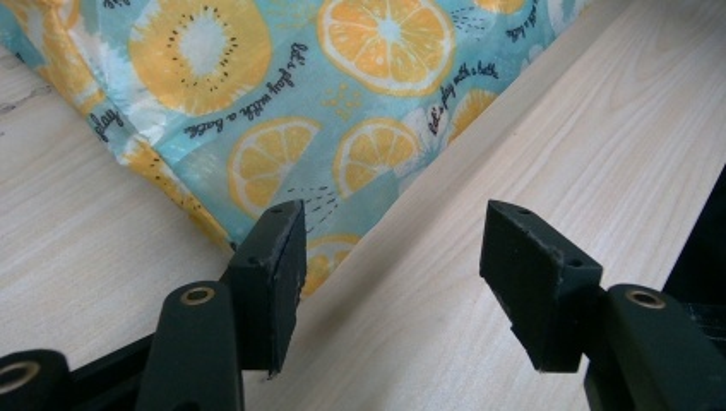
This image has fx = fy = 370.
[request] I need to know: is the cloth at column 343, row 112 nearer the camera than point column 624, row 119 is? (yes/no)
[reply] yes
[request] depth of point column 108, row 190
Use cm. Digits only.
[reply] 15.2
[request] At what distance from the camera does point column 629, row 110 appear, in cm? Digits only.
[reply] 22.6
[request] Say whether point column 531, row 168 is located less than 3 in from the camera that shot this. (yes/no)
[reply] no
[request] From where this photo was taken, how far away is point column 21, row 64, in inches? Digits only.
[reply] 6.7
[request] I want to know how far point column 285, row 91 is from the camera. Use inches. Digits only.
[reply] 4.8
